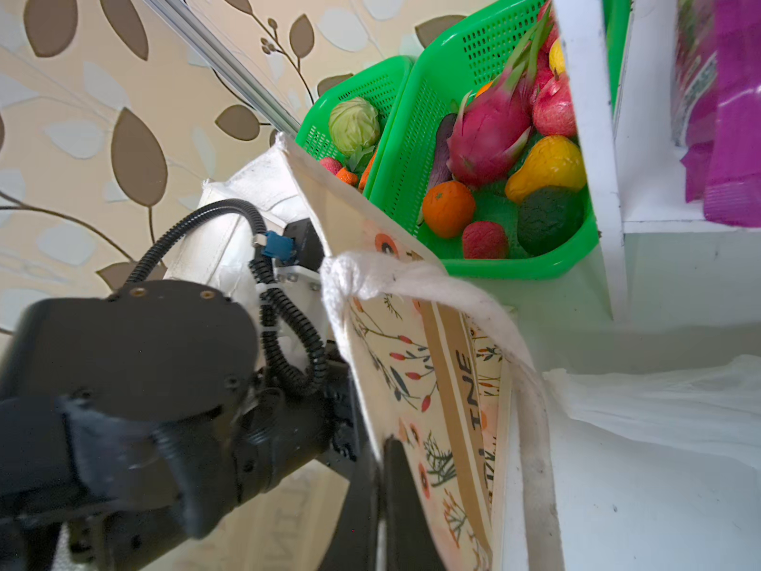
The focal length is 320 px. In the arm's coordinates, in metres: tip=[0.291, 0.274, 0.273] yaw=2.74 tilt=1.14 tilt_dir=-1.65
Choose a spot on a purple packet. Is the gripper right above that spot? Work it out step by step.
Purple packet: pixel (758, 115)
Where the gripper would land: (428, 466)
Gap right in the image: about 0.128 m
Gap up in the image: about 0.087 m
Image right, in the arm's axes = (cos(yaw), sin(yaw)) = (cos(2.74), sin(2.74)) = (-0.920, 0.391)
Image up, in the arm's axes = (-sin(yaw), cos(yaw)) = (-0.391, -0.920)
Move = gap right * image right + gap up * image up = 0.128 * (-0.920, 0.391) + 0.087 * (-0.391, -0.920) = (-0.152, -0.030) m
Goal = tip + move = (0.291, 0.274) + (-0.152, -0.030) = (0.139, 0.244) m
Distance to move = sqrt((-0.152)^2 + (-0.030)^2) = 0.155 m
Lined up (within 0.02 m)? 0.155 >= 0.02, so no
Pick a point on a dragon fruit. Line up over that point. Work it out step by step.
Dragon fruit: pixel (492, 129)
Where the gripper would land: (428, 466)
Gap right in the image: about 0.042 m
Gap up in the image: about 0.320 m
Image right, in the arm's axes = (cos(yaw), sin(yaw)) = (cos(2.74), sin(2.74)) = (-0.920, 0.391)
Image up, in the arm's axes = (-sin(yaw), cos(yaw)) = (-0.391, -0.920)
Move = gap right * image right + gap up * image up = 0.042 * (-0.920, 0.391) + 0.320 * (-0.391, -0.920) = (-0.164, -0.278) m
Goal = tip + move = (0.291, 0.274) + (-0.164, -0.278) = (0.127, -0.004) m
Distance to move = sqrt((-0.164)^2 + (-0.278)^2) = 0.323 m
Lined up already (within 0.02 m)? 0.323 >= 0.02, so no
